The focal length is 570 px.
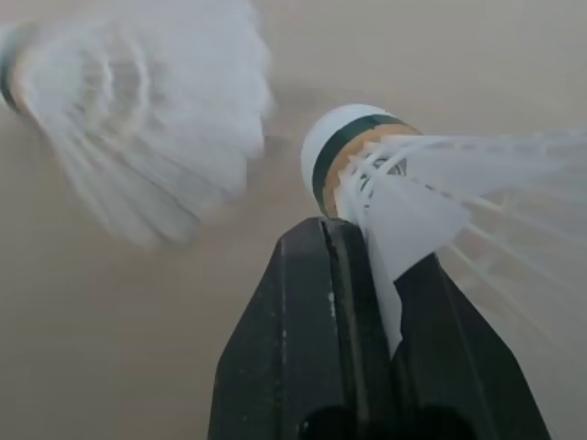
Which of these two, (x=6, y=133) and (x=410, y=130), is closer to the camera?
(x=410, y=130)

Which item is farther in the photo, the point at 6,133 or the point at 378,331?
the point at 6,133

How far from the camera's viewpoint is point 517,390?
63mm

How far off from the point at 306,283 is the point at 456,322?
0.018 metres

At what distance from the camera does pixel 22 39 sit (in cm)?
17.9

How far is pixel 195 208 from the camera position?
141 millimetres

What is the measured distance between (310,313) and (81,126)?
0.099 metres

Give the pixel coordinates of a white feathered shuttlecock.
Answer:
(524,225)

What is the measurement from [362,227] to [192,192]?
6.3 cm

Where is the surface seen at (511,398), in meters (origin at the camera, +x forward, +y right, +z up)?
(0.062, 0.024, -0.019)

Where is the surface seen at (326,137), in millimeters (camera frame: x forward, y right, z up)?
(124, 7, 18)

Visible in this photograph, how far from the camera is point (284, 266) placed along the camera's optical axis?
0.240ft

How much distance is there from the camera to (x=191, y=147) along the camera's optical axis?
13.7cm

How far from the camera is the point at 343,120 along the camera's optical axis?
0.126 metres

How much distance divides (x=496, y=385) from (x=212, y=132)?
0.094 metres

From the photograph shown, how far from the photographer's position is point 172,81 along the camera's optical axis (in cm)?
14.3

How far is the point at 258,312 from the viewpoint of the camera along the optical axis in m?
0.070
